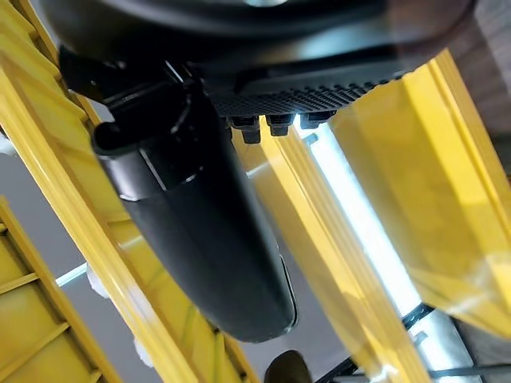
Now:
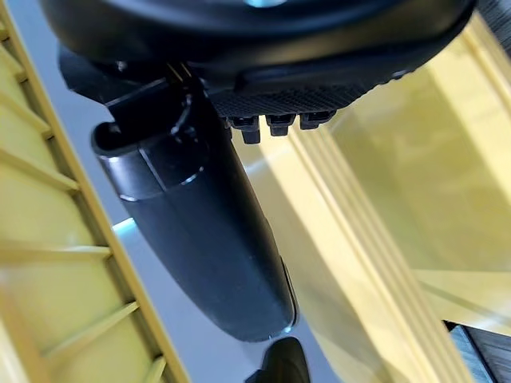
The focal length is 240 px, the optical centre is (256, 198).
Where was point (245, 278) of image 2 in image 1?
on the gripper
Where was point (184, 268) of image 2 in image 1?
on the gripper
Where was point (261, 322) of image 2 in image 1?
on the gripper
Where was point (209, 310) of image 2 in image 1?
on the gripper
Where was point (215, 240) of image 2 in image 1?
on the gripper
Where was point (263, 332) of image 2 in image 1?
on the gripper
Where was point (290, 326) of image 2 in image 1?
on the gripper
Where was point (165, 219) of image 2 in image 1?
on the gripper
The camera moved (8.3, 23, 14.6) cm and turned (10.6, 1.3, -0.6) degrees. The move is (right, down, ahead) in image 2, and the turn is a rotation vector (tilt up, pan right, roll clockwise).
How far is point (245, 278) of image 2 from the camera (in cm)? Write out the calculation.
Match in image 1: it moves with the camera, so can't triangulate
Estimated depth ≈ 8.0 cm
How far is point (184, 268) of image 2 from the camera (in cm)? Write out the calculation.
Match in image 1: it moves with the camera, so can't triangulate
Estimated depth ≈ 7.3 cm
